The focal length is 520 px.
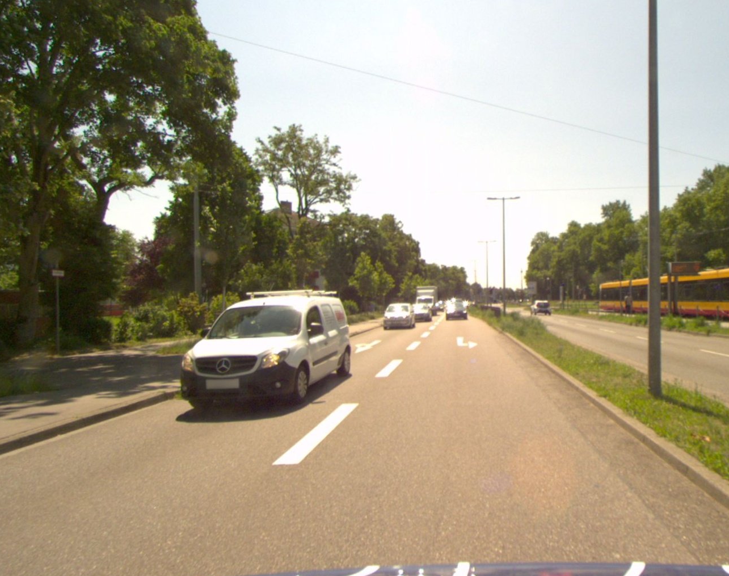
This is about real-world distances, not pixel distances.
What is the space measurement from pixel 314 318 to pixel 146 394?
12.1 feet

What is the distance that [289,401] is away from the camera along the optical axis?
7.94 metres

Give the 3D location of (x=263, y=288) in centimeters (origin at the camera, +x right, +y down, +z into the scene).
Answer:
(-593, 4, 3485)

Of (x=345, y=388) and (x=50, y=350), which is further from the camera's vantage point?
(x=50, y=350)

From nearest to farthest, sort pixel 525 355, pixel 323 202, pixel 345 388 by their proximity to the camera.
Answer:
1. pixel 345 388
2. pixel 525 355
3. pixel 323 202

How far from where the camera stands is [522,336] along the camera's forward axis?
1849cm

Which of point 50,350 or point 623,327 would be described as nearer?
point 50,350

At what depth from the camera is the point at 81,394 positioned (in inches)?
447

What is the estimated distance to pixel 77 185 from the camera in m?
20.2

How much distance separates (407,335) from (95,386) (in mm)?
15070

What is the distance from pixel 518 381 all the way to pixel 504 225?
88.9 ft

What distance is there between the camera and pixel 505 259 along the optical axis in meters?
35.2

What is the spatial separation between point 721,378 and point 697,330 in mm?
13634

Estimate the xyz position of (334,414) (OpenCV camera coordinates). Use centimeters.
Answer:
(-36, 194, 806)

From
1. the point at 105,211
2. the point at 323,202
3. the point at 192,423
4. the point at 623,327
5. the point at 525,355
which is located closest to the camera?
the point at 192,423

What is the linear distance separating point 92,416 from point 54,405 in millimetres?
1517

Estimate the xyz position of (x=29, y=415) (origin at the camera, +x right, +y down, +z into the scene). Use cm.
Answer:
(-500, 199, 913)

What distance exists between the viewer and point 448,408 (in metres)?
7.82

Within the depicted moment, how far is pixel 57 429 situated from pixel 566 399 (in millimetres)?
7332

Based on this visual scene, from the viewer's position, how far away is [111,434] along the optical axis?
26.3 feet

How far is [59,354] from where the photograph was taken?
18.4m

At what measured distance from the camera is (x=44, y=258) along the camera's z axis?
2050 cm

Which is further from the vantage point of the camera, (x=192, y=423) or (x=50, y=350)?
(x=50, y=350)
